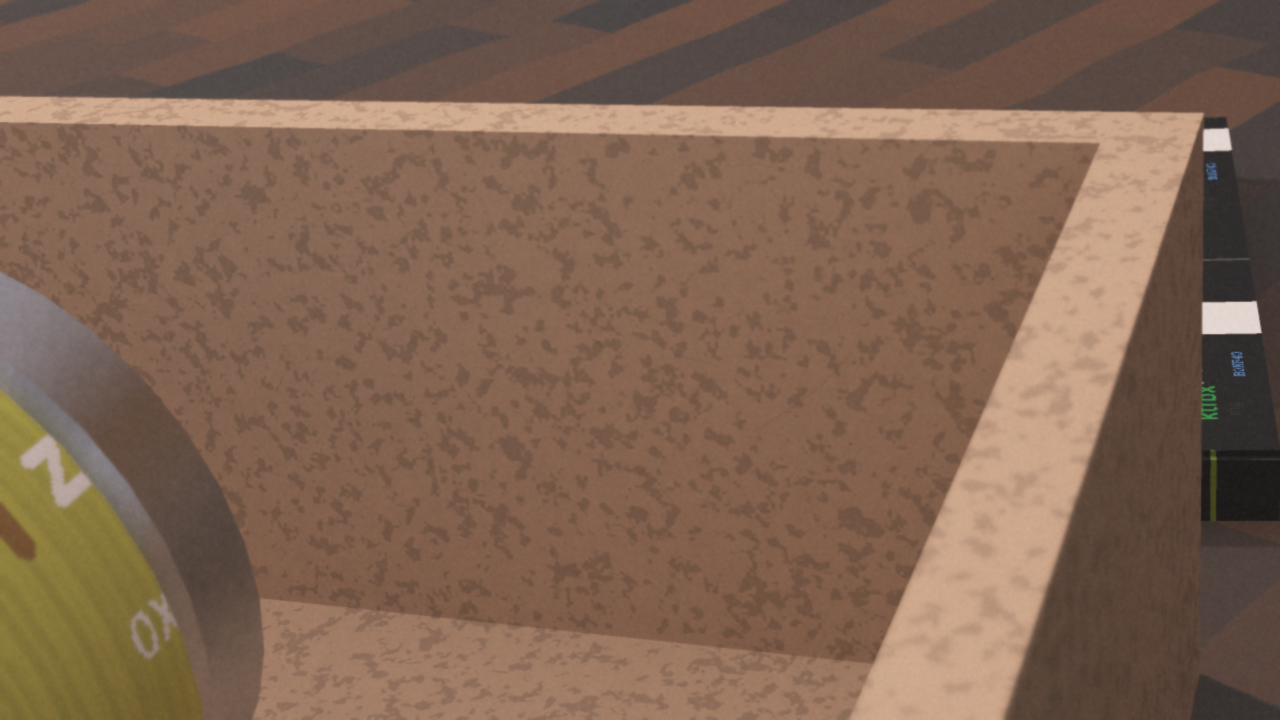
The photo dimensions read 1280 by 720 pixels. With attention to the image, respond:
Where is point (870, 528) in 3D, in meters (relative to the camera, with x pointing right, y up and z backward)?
(0.029, -0.021, -0.265)

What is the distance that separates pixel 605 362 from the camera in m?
0.267

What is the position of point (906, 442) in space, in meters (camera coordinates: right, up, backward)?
(0.032, -0.010, -0.257)

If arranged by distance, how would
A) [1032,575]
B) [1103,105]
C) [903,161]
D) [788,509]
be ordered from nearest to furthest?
[1032,575] → [903,161] → [788,509] → [1103,105]

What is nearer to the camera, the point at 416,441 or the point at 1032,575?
the point at 1032,575

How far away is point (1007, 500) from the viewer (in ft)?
0.543

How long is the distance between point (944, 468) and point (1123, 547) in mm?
65

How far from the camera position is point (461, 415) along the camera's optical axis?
278 millimetres

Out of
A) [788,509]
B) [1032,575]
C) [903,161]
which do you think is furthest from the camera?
[788,509]

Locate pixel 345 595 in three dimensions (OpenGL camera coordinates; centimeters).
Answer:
(-4.1, -3.3, -29.9)

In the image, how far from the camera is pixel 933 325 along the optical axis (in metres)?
0.249

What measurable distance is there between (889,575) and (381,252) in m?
0.076

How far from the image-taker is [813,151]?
0.244 metres

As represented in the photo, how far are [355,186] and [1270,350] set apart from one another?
161 mm

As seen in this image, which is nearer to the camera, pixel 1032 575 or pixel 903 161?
pixel 1032 575

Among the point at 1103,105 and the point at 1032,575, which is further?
the point at 1103,105

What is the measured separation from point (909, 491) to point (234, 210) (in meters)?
0.094

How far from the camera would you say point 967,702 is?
142 mm

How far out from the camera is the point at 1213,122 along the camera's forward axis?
41.3cm

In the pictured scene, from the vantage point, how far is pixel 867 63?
503 mm

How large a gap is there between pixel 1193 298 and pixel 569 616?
96mm

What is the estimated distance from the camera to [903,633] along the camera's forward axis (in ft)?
0.494
